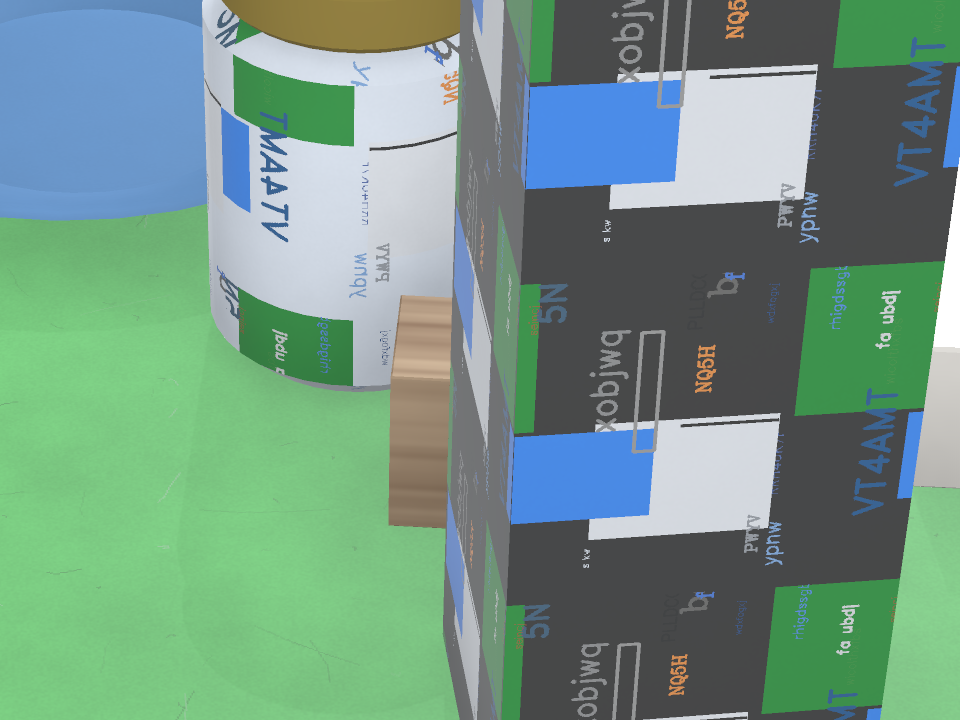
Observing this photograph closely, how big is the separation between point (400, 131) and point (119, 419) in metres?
0.09

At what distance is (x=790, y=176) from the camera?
1.537ft

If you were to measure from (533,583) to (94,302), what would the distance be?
21.9 centimetres

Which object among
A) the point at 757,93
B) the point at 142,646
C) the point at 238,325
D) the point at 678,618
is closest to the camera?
the point at 757,93

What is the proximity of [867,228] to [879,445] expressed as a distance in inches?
1.72

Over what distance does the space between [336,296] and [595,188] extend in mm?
194

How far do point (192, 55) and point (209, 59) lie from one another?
0.14 m

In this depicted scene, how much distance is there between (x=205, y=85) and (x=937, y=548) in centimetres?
18.3

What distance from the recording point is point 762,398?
49.3 centimetres

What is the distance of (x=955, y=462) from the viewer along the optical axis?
647 mm

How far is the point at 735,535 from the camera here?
509 mm

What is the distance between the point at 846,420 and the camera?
0.50 m

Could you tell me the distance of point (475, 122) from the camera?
0.51m

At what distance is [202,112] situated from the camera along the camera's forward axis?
29.93 inches

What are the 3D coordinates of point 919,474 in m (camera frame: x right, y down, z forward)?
(0.093, 0.024, 0.649)

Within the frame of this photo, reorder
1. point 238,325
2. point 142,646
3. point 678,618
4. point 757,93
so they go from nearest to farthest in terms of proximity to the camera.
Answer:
point 757,93, point 678,618, point 142,646, point 238,325

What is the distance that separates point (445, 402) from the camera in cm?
61.6

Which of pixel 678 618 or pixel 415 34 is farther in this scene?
pixel 415 34

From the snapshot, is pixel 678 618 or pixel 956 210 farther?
pixel 956 210

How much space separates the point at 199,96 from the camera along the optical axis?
76.6cm

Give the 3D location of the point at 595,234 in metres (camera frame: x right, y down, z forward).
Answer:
(0.018, -0.019, 0.470)

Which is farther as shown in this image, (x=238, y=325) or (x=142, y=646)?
(x=238, y=325)

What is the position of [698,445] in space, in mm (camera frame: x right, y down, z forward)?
(36, 14, 497)
